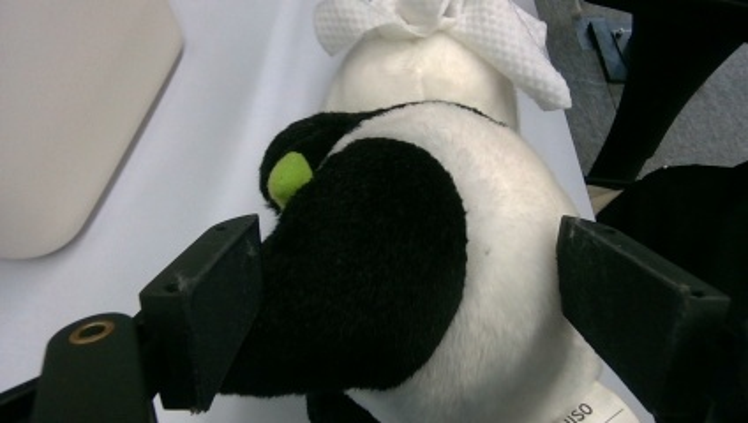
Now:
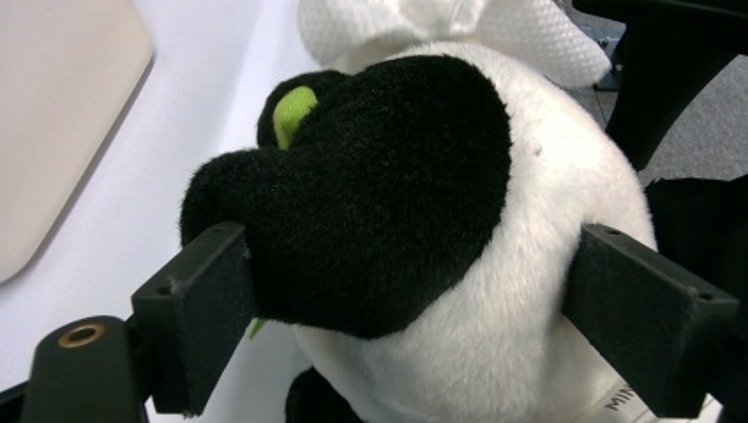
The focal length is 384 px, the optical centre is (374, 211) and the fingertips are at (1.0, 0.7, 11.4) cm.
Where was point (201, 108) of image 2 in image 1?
[227, 96]
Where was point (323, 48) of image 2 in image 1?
[331, 40]
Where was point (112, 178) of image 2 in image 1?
[148, 159]
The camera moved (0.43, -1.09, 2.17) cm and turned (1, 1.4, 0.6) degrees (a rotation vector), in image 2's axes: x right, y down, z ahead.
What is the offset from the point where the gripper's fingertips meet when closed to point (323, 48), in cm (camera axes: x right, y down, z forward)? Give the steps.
Match in image 1: (331, 40)
Lens distortion: small
Without the rotation = (331, 40) rotated by (-1, -1.4, -0.6) degrees = (320, 48)
Parallax in x = 320 - 323 = -3 px, too small to triangulate
Estimated depth ~ 13.7 cm
Right of the camera = (x - centre x) * depth / focal length = (323 - 374) * 13.7 / 384 = -1.8 cm
Down from the camera = (y - centre y) * depth / focal length = (48 - 211) * 13.7 / 384 = -5.8 cm
Offset = (right, down, depth) - fingertips = (-1.8, -5.8, 13.7) - (1.0, 0.7, 11.4) = (-2.8, -6.5, 2.3) cm
Would the fingertips close on that exact spot? no
